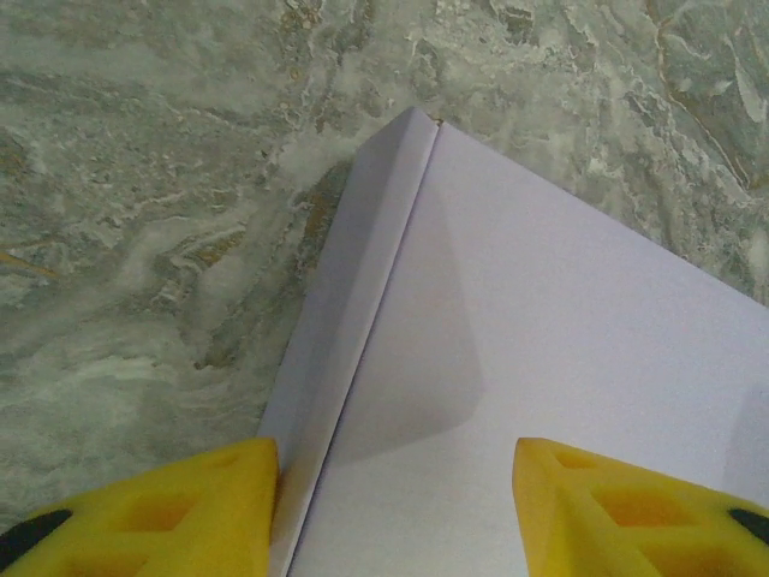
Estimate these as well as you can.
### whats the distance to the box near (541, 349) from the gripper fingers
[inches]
1.7 in

